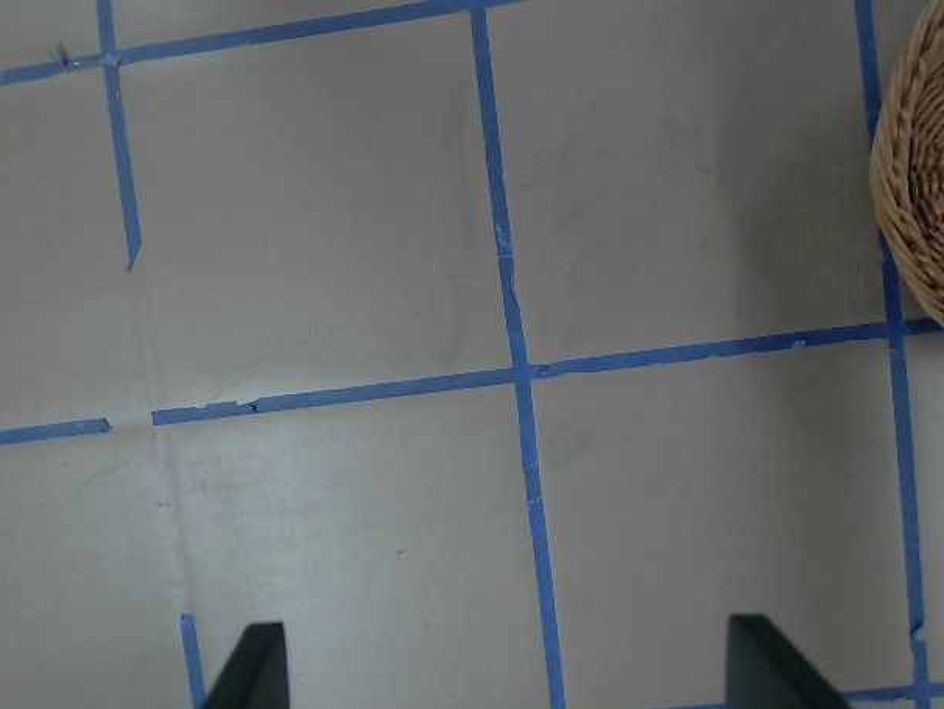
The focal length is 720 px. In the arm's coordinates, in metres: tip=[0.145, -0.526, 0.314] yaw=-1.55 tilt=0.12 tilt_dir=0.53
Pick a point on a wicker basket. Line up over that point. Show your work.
Wicker basket: pixel (904, 195)
Spot straight below the gripper: (498, 459)
Offset right in the picture: about 0.217 m
Offset up in the picture: about 0.148 m
Picture right, in the arm's axes = (cos(yaw), sin(yaw)) = (cos(-1.55), sin(-1.55)) = (0.021, -1.000)
Picture up, in the arm's axes = (-sin(yaw), cos(yaw)) = (1.000, 0.021)
Move = offset right * picture right + offset up * picture up = 0.217 * (0.021, -1.000) + 0.148 * (1.000, 0.021) = (0.153, -0.214) m
New position = tip + move = (0.145, -0.526) + (0.153, -0.214) = (0.298, -0.740) m
Distance to move = sqrt(0.153^2 + (-0.214)^2) = 0.263 m
Lined up to begin with (within 0.02 m)? 0.263 >= 0.02, so no
